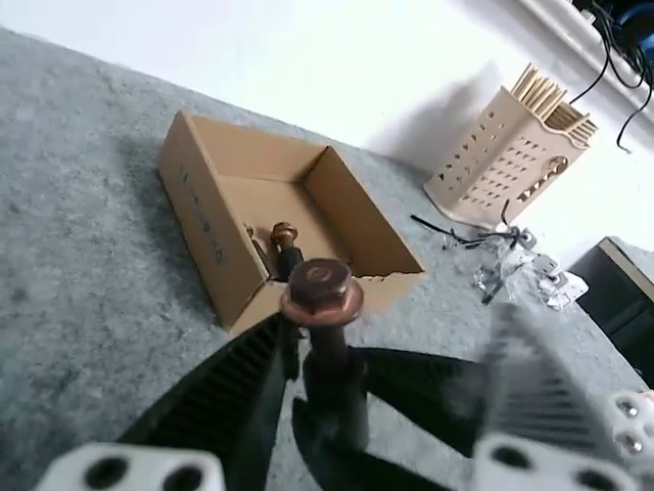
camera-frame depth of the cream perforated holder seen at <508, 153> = 54 cm
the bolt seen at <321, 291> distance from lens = 11 cm
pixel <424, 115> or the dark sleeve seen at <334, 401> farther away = pixel <424, 115>
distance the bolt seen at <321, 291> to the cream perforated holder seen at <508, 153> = 50 cm
